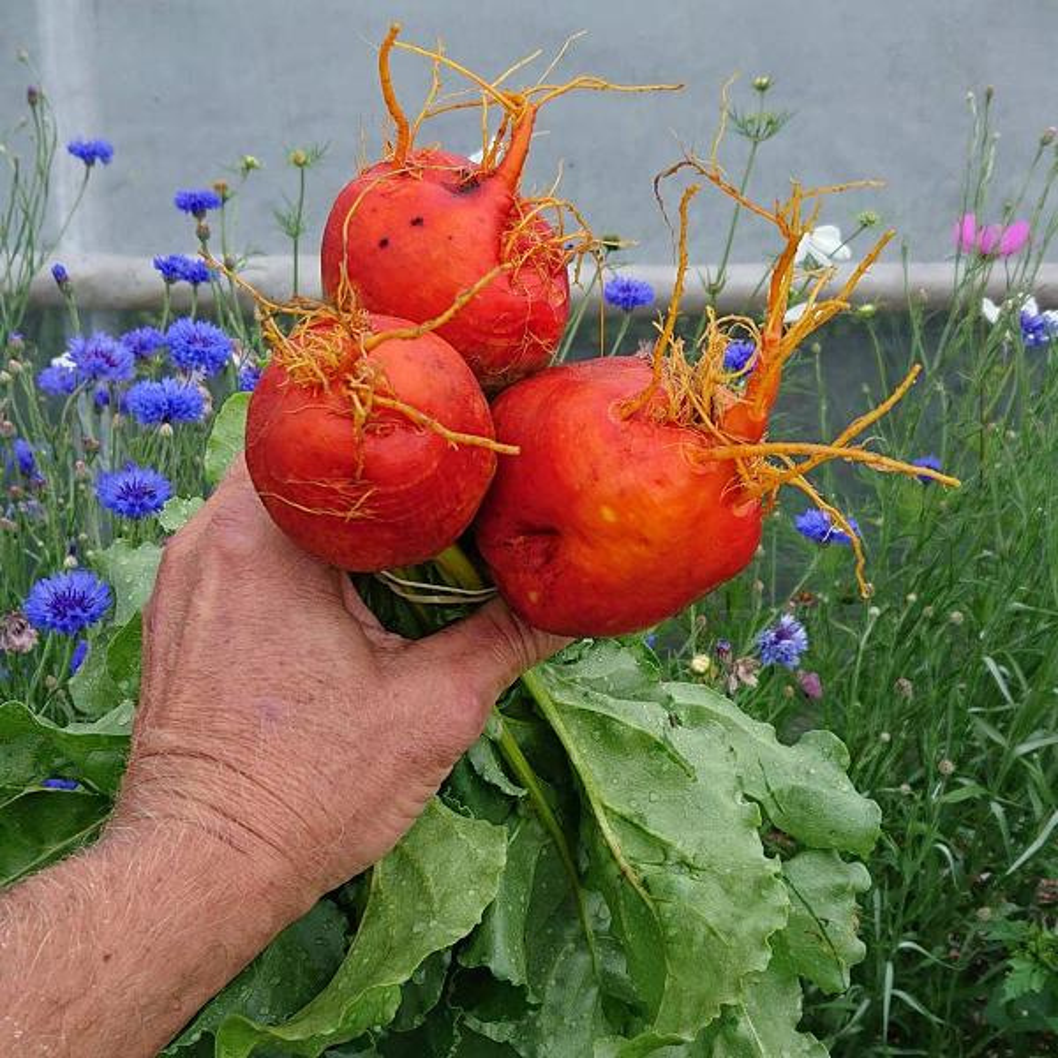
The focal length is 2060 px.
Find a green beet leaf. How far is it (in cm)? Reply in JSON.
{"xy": [663, 836], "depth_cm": 65.1}
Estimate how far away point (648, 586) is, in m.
0.55
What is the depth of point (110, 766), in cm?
66.9
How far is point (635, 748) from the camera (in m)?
0.67
